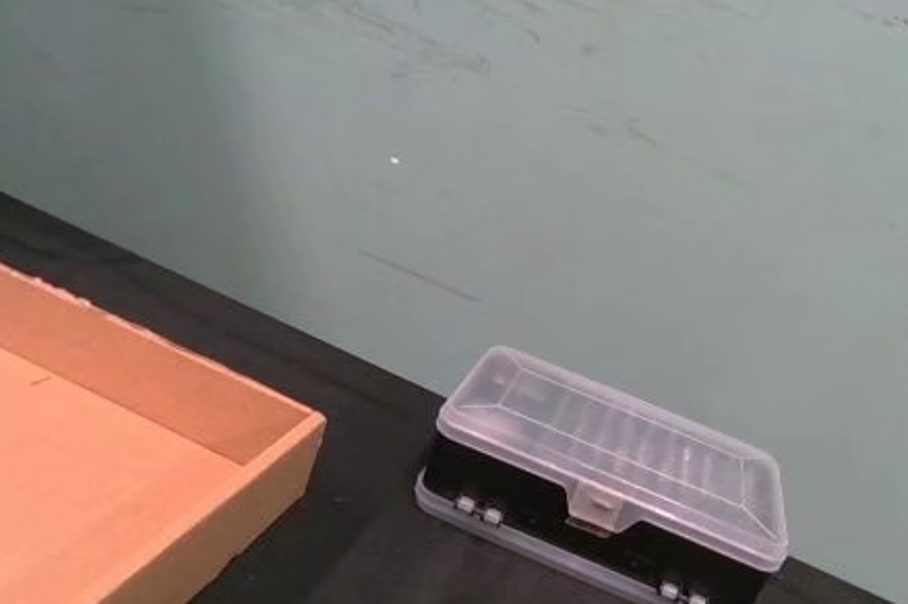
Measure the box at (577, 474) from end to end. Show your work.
True size ≈ 15.0 cm
Edge pixels: (440, 416), (782, 562)
Size in the image = √((782 - 440)² + (562 - 416)²) = 372 px
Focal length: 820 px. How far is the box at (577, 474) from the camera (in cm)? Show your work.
Depth = focal length · true size / size in the image = 820 · 15.0 / 372 = 33.1 cm
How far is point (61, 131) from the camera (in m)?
0.809
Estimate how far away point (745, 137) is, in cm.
60.1
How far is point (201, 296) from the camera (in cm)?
46.3
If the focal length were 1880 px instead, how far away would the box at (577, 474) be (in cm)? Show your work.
Depth = focal length · true size / size in the image = 1880 · 15.0 / 372 = 75.8 cm
